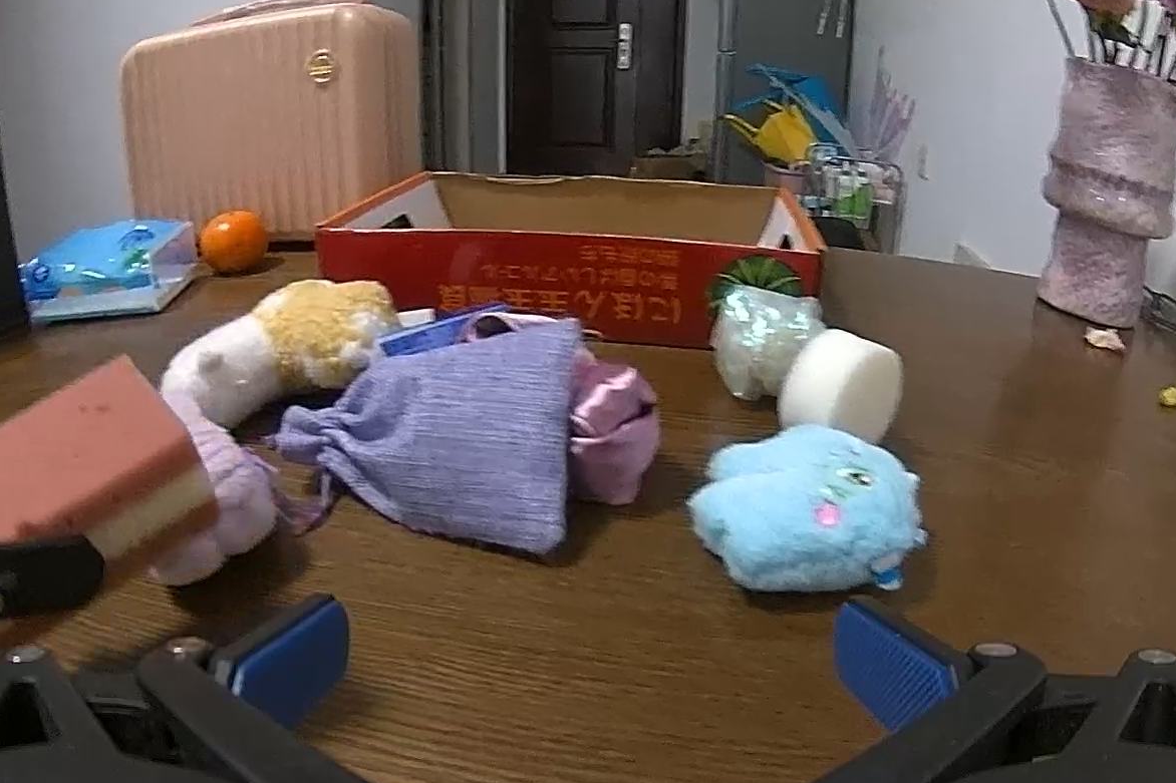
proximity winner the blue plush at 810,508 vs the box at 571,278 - The blue plush.
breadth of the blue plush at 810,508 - 3 inches.
